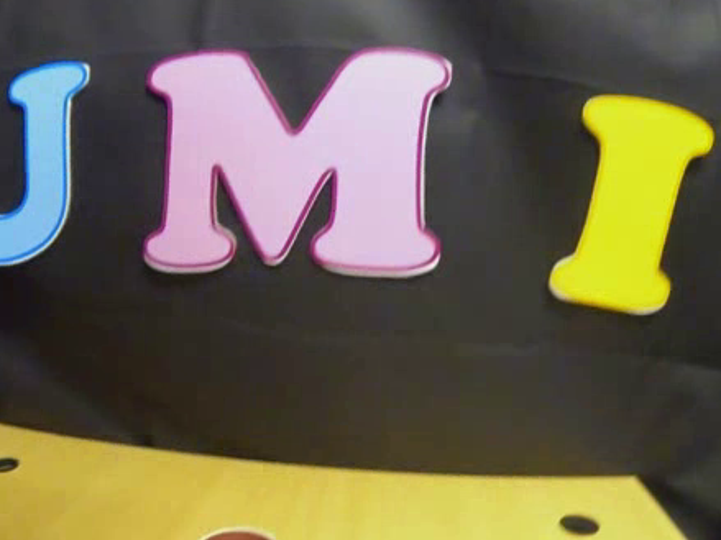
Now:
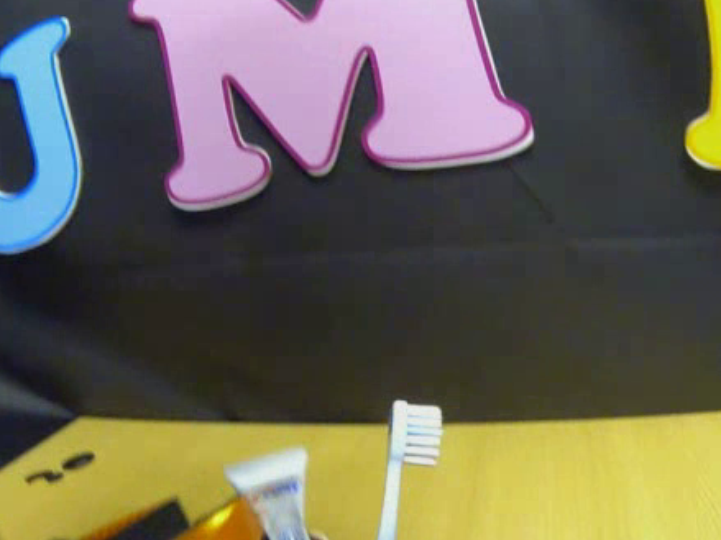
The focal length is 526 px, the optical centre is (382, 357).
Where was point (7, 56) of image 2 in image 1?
[22, 83]
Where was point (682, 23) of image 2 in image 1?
[575, 182]
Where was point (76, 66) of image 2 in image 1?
[85, 114]
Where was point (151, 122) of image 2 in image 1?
[143, 187]
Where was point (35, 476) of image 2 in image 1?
out of view
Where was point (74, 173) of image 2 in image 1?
[60, 212]
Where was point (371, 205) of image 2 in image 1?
[305, 294]
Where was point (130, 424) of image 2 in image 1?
[50, 437]
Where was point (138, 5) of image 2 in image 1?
[156, 77]
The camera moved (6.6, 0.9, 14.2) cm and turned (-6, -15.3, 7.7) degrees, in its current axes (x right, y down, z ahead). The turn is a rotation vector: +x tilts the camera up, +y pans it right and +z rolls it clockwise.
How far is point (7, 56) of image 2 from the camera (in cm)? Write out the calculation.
Match in image 1: (22, 83)
Lens distortion: too large to triangulate
Estimated depth ≈ 41.6 cm
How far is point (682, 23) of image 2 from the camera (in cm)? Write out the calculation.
Match in image 1: (575, 182)
Lens distortion: too large to triangulate
Estimated depth ≈ 30.0 cm
